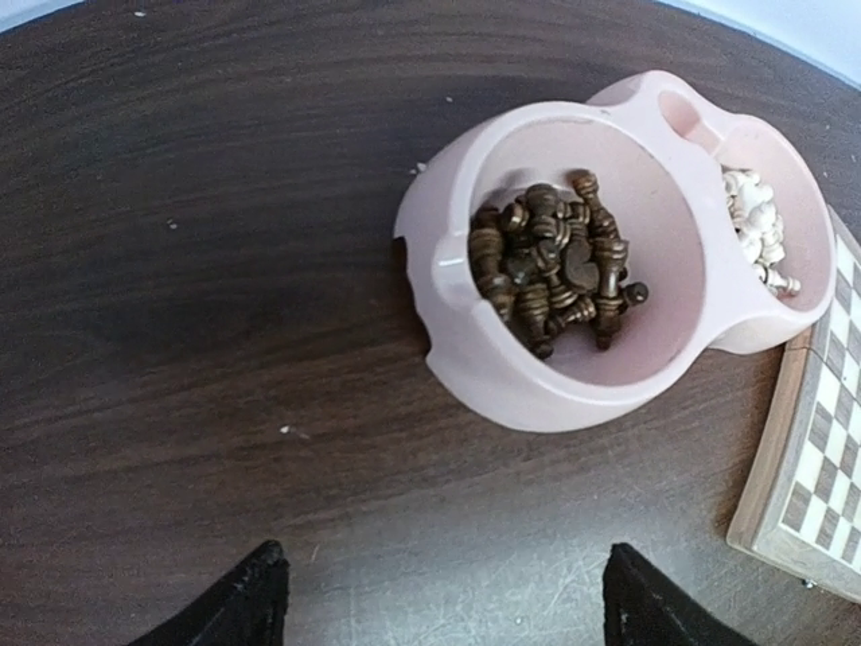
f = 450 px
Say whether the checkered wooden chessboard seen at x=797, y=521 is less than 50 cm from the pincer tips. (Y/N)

Y

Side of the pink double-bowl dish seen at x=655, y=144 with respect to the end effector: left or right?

With respect to the fingers, the pink double-bowl dish seen at x=655, y=144 is located on the right.

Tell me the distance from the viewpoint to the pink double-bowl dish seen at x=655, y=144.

The pink double-bowl dish seen at x=655, y=144 is at a depth of 19.1 cm.

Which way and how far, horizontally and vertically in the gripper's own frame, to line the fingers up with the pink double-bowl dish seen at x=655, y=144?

To center the pink double-bowl dish seen at x=655, y=144 on the tool axis, the gripper moves 10.1 cm right and 9.3 cm up.

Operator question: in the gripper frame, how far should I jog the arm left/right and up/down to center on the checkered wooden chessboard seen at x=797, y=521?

In the end effector's frame, pointing the fingers straight at the checkered wooden chessboard seen at x=797, y=521 calls for a shift of 24.0 cm right and 12.2 cm down.

